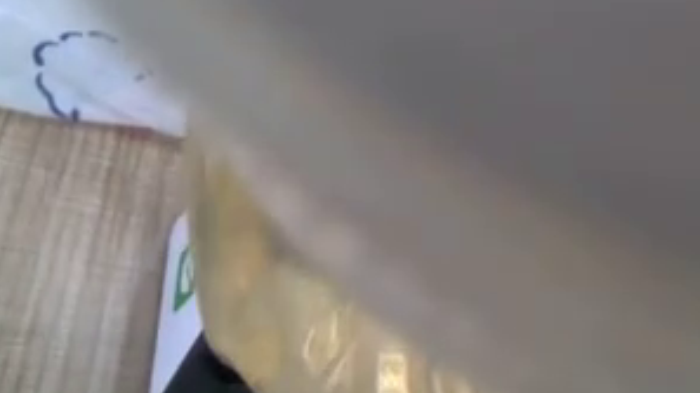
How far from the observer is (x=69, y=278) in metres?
0.203

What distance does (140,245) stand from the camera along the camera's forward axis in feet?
0.701

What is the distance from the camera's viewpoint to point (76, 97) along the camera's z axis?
223mm

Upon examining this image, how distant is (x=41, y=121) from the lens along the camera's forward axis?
0.723ft

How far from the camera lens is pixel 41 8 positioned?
0.690 feet

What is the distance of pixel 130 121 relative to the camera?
0.230 meters

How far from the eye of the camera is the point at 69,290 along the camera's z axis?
0.658 ft

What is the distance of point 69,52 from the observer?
216mm

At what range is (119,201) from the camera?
218 mm

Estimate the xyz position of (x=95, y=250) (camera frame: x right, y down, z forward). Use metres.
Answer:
(-0.062, 0.014, 0.208)
